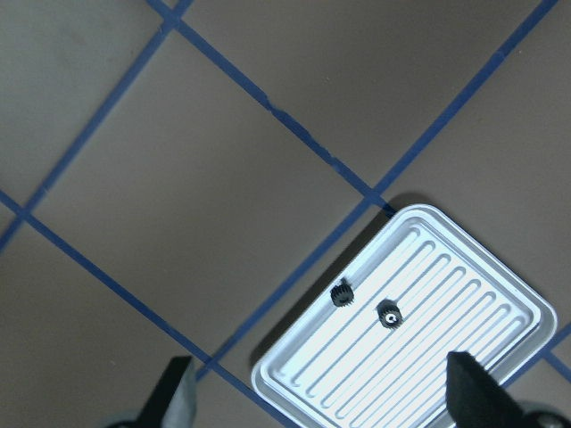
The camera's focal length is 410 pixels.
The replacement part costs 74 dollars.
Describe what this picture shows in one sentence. Two small black parts sit on a white ribbed tray, which lies on a grey-brown surface crossed by dark blue lines, with dark gripper fingers at the bottom edge.
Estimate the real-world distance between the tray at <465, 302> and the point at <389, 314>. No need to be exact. I get 8 centimeters.
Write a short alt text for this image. Two small black parts on a white ribbed tray, seen from above.
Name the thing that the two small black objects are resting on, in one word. Tray
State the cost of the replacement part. 74 dollars
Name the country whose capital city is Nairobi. Kenya
